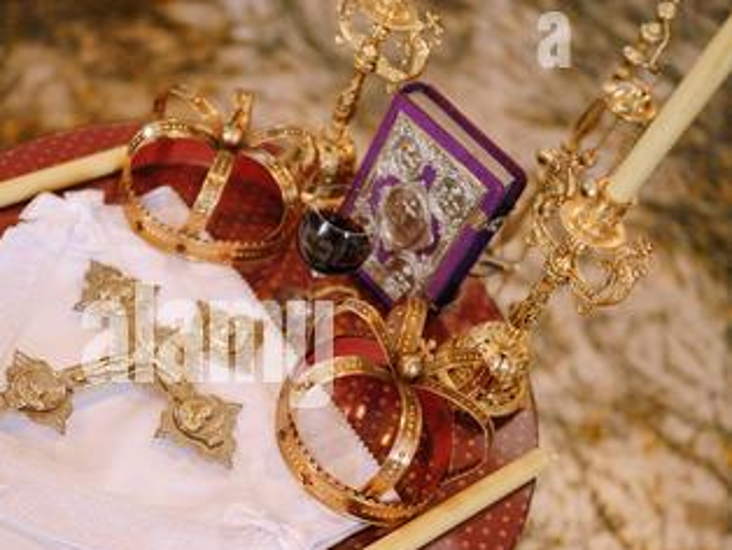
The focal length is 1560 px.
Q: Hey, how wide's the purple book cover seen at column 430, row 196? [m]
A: roughly 0.16 m
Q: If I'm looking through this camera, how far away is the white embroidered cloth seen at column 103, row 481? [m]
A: The depth is 1.25 m.
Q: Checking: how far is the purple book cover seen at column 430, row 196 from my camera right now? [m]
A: Maybe 1.32 m.
